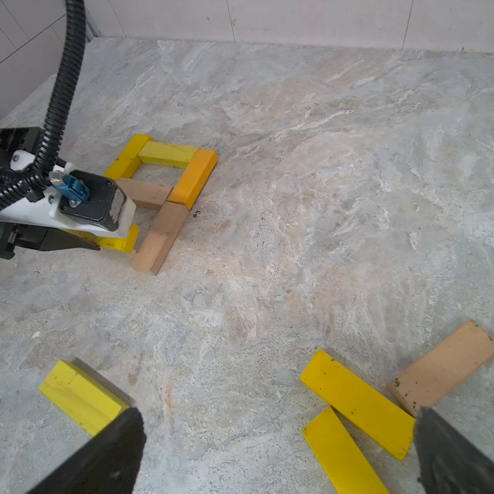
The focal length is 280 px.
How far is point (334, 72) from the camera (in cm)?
45.6
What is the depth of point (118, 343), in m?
0.292
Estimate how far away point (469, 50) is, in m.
0.445
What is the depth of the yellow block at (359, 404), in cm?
20.8
